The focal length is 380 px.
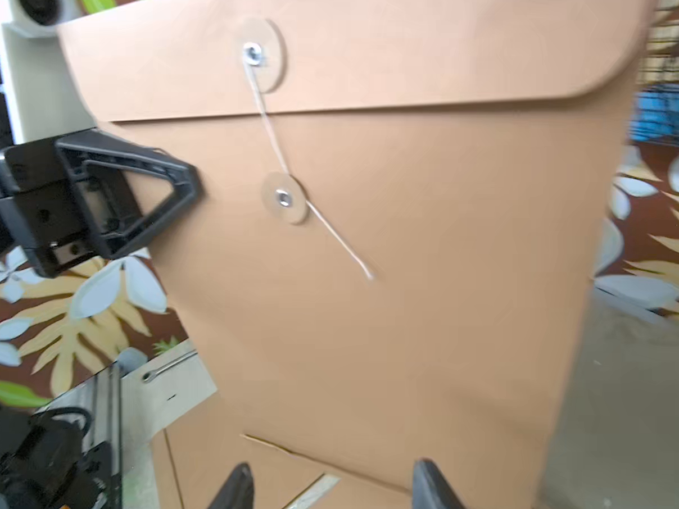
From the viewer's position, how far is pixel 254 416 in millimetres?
297

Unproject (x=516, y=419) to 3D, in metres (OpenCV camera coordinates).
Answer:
(0.084, 0.074, 0.179)

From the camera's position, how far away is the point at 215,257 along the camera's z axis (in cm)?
21.0

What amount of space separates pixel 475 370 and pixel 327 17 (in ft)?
0.478

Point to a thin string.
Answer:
(267, 123)

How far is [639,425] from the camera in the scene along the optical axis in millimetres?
410

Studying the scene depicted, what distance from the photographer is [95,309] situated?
72.1cm

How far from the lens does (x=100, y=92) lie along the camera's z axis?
187 mm

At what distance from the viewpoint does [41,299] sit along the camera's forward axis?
0.667m

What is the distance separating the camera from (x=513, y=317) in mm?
150

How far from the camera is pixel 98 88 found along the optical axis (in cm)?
18.7

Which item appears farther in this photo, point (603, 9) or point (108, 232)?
point (108, 232)

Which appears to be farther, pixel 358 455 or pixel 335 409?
pixel 358 455

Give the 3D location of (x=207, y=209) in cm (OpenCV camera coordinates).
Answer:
(-6.8, -2.1, 19.4)

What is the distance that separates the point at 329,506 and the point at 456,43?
460 millimetres

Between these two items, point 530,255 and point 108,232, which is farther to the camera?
point 108,232

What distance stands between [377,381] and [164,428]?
52.8 cm

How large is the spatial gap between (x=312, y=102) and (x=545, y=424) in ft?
0.542
